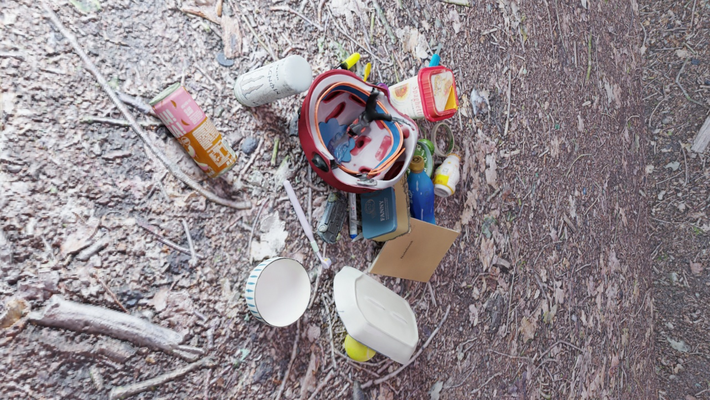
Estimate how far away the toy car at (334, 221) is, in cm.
99.6
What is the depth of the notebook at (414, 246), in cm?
113.3
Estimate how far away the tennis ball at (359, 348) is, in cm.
101.5
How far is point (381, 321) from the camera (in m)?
1.014
